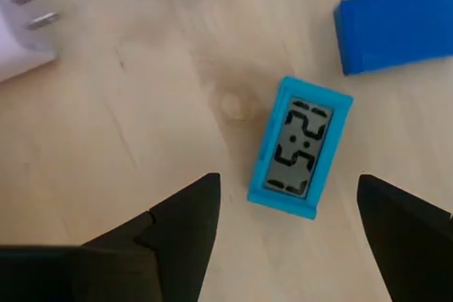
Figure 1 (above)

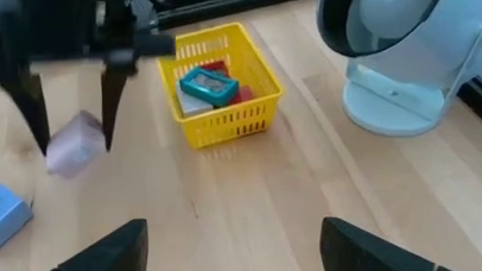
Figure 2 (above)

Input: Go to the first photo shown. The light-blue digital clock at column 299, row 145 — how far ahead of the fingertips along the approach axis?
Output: 4.5cm
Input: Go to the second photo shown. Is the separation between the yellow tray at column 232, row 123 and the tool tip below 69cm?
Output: yes
